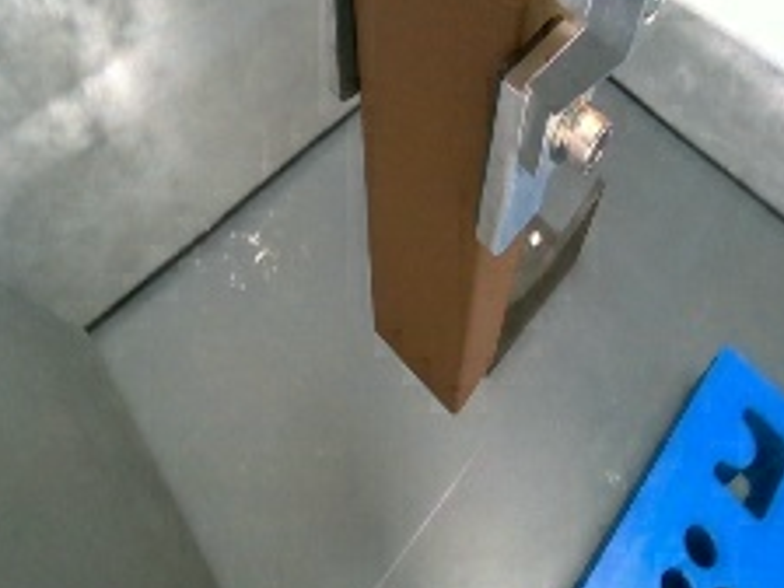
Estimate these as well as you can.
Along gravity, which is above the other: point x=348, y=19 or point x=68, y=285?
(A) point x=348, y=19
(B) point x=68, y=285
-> (A) point x=348, y=19
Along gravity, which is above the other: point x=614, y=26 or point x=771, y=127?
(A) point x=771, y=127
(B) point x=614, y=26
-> (B) point x=614, y=26
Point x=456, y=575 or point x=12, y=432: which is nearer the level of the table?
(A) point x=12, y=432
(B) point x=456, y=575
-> (B) point x=456, y=575
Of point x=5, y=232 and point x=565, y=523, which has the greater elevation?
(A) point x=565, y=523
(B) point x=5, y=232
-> (B) point x=5, y=232
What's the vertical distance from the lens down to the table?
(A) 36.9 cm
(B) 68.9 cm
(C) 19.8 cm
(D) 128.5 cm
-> (A) 36.9 cm
